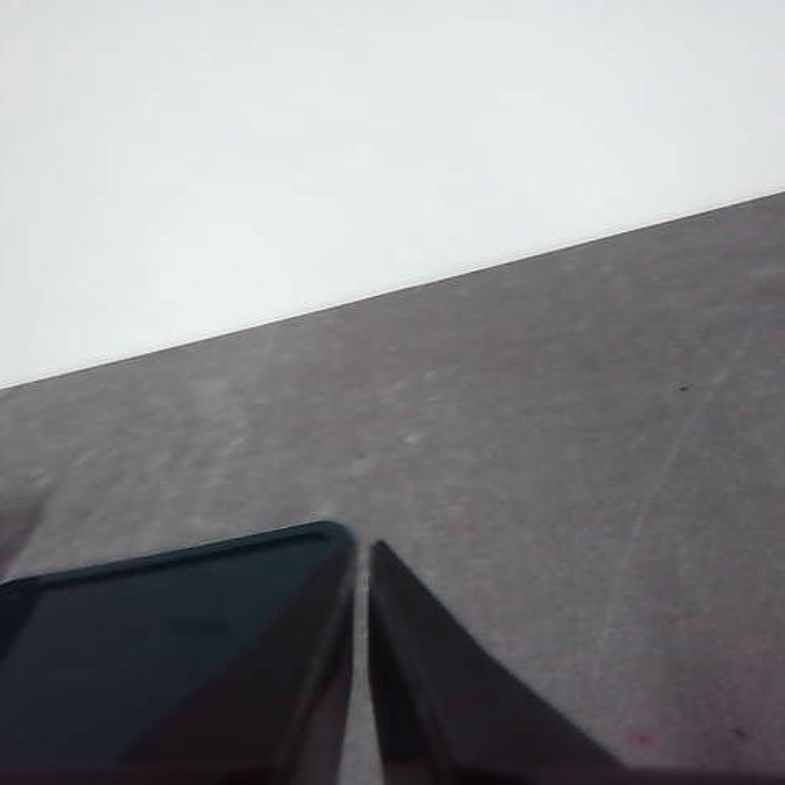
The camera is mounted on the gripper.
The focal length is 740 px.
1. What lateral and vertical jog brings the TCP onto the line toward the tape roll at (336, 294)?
Not in this picture
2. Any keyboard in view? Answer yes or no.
No
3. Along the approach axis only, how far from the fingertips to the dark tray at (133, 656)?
Approximately 0.236 meters
